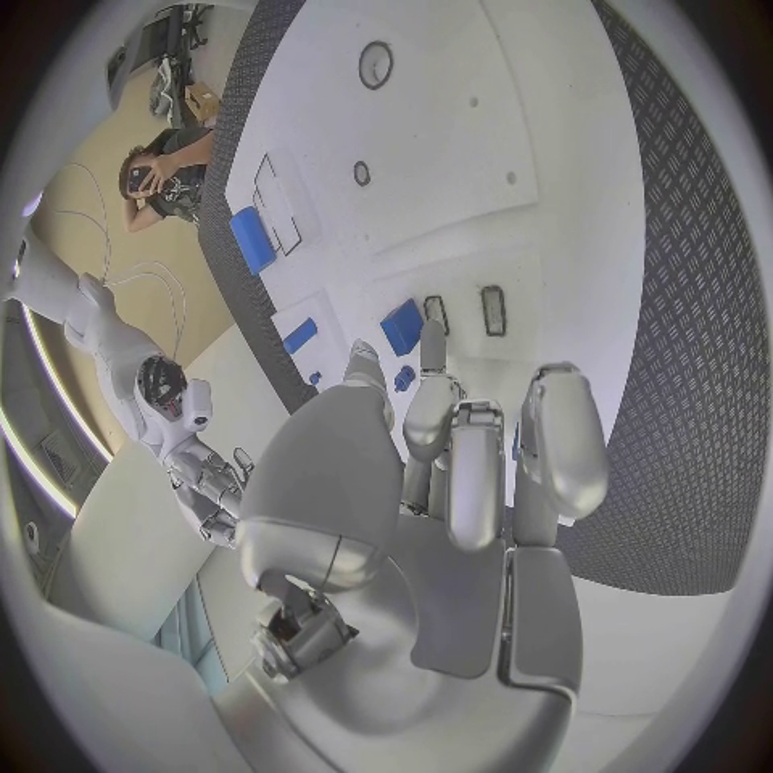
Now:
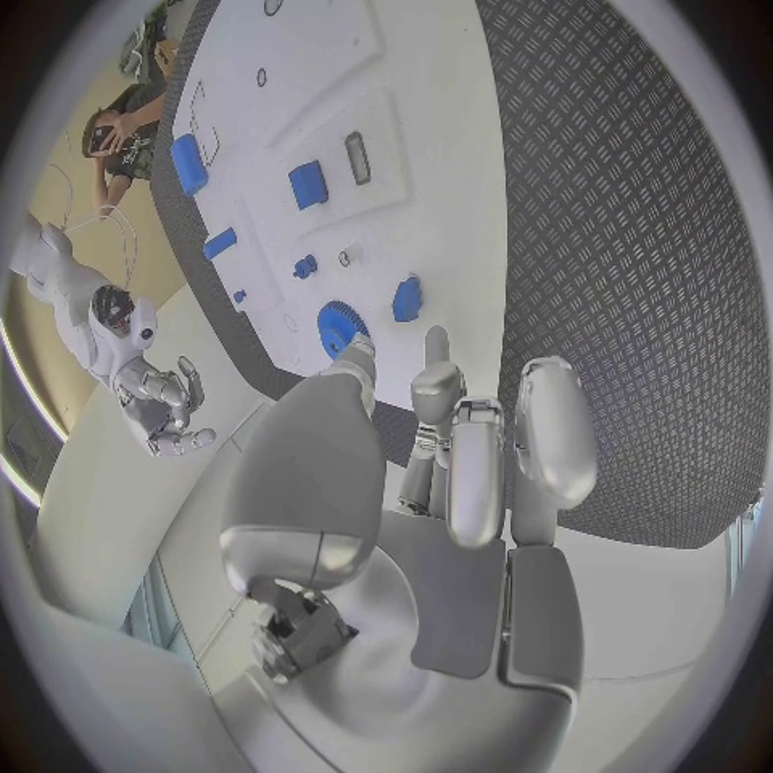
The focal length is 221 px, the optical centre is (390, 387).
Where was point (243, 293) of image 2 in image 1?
[319, 375]
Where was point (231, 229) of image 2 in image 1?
[310, 320]
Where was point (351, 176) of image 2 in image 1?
[482, 324]
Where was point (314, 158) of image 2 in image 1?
[436, 293]
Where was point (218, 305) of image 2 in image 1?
[279, 368]
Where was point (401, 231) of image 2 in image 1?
[524, 380]
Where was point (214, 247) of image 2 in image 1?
[292, 342]
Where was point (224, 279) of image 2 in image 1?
[295, 357]
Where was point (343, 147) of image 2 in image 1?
[478, 295]
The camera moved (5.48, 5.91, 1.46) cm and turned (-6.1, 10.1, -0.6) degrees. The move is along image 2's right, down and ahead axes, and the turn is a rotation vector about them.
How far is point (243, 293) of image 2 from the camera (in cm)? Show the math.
In image 1: (319, 375)
Lens distortion: too large to triangulate
Depth: about 24.6 cm
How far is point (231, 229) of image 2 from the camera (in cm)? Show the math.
In image 1: (310, 320)
Lens distortion: too large to triangulate
Depth: about 17.9 cm
